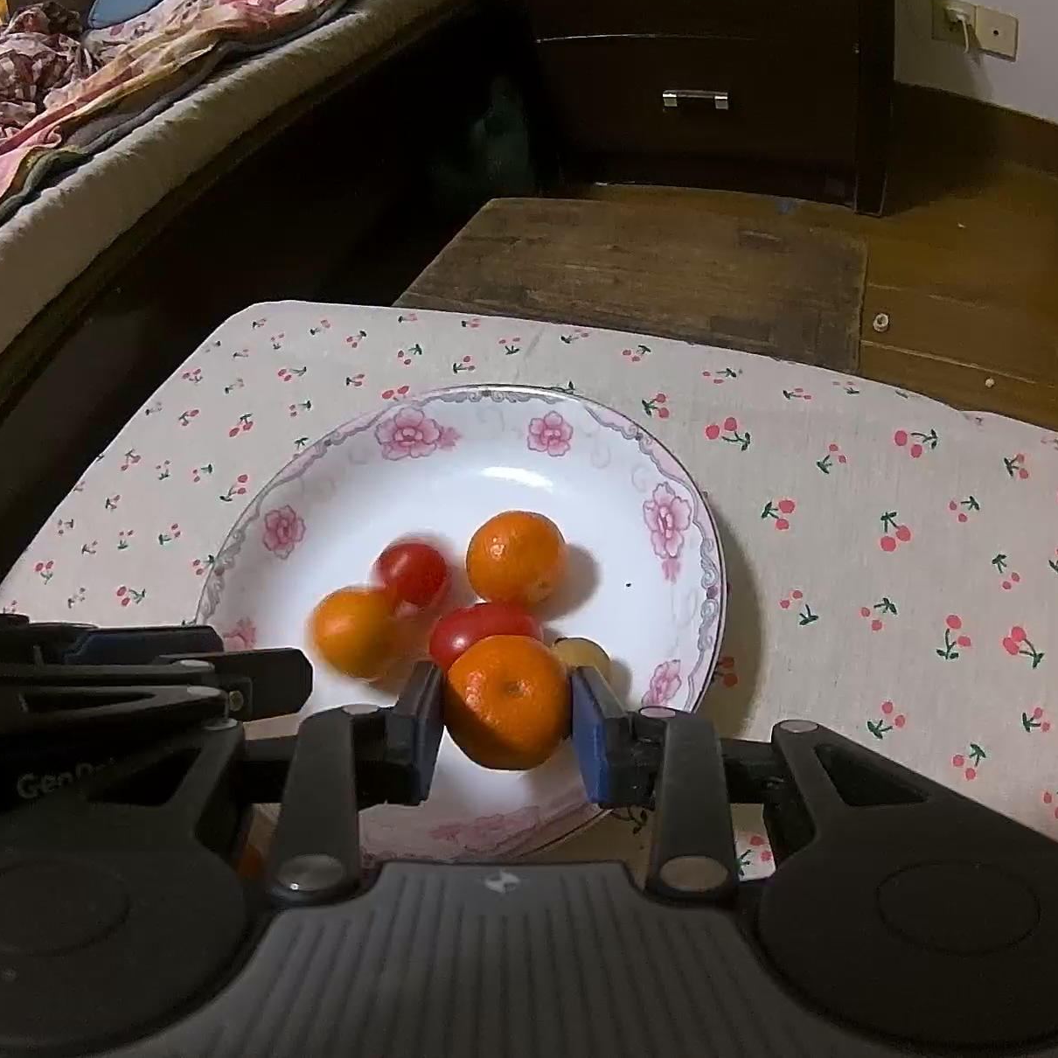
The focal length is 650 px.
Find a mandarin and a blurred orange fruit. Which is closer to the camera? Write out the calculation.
Mandarin: pixel (509, 700), depth ≈ 13.6 cm
Blurred orange fruit: pixel (356, 643), depth ≈ 20.2 cm
Depths: 13.6 < 20.2
Answer: mandarin
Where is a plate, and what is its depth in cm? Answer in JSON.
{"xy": [679, 482], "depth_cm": 21.4}
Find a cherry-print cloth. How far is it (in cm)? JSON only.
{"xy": [933, 552], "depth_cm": 20.7}
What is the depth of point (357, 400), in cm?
32.8
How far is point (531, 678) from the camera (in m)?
0.139
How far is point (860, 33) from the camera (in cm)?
55.0
